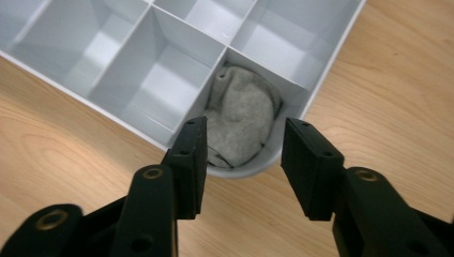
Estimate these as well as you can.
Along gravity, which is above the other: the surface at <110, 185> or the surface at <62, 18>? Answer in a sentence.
The surface at <62, 18> is higher.
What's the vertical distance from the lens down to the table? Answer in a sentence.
It's 204mm up.
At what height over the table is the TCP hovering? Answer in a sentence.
I'd estimate 93mm.
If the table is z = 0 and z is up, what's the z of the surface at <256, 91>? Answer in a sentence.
Its height is 33mm.
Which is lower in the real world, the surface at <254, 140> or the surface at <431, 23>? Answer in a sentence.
It's the surface at <431, 23>.
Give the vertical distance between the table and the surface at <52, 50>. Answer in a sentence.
It's 35mm up.
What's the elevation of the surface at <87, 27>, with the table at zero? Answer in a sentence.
It's 19mm up.
